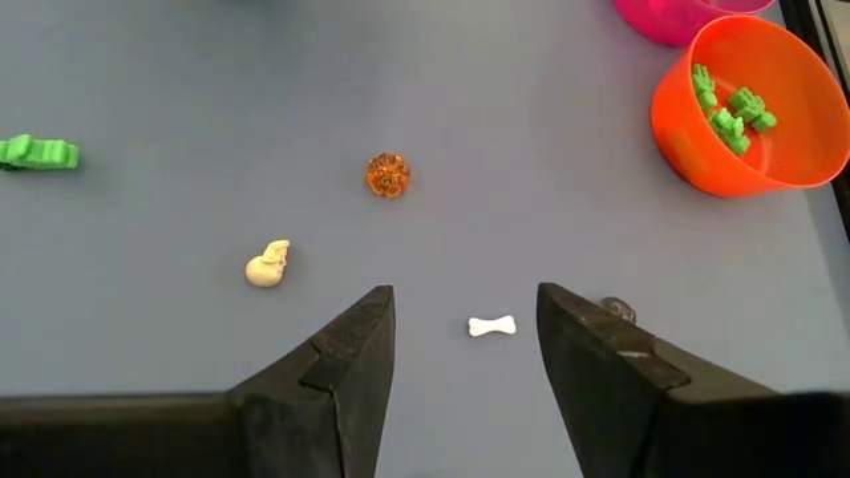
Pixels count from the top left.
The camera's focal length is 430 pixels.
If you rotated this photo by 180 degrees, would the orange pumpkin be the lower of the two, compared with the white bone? yes
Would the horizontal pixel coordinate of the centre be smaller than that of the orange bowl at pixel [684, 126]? yes
